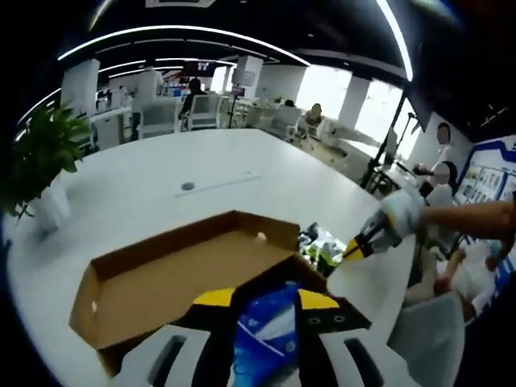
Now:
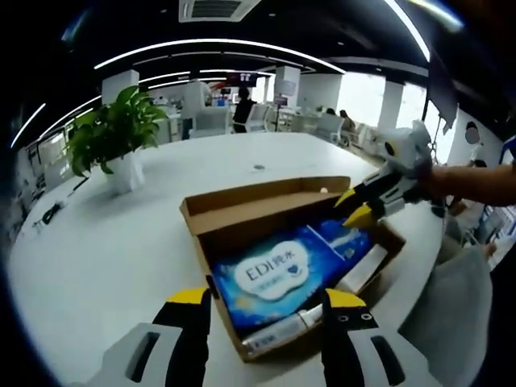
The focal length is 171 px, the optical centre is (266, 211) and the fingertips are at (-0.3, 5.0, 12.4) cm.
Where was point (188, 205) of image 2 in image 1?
[96, 269]
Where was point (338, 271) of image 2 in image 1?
[272, 371]
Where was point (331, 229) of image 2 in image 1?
[262, 310]
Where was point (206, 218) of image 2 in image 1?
[115, 288]
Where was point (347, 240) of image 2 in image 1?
[287, 330]
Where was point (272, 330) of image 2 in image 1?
out of view
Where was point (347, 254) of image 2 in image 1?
[287, 348]
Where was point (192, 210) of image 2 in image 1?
[101, 273]
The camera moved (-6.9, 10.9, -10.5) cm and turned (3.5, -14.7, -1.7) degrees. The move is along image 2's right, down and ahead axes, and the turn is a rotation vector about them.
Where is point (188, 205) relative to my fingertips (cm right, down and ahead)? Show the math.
In image 1: (96, 269)
Lens distortion: too large to triangulate
Estimated depth ~ 32.6 cm
Right of the camera ~ -16.2 cm
Down from the camera ~ -1.2 cm
From the fingertips = (right, down, depth) - fingertips = (-16.2, -1.2, 32.6) - (-0.3, 5.0, 12.4) = (-15.9, -6.2, 20.2) cm
Between the fingers? no
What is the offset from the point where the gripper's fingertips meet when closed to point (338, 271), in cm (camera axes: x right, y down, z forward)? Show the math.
In image 1: (272, 371)
Lens distortion: too large to triangulate
Estimated depth ~ 22.5 cm
Right of the camera ~ 10.5 cm
Down from the camera ~ 8.7 cm
From the fingertips = (right, down, depth) - fingertips = (10.5, 8.7, 22.5) - (-0.3, 5.0, 12.4) = (10.8, 3.7, 10.1) cm
Between the fingers? no
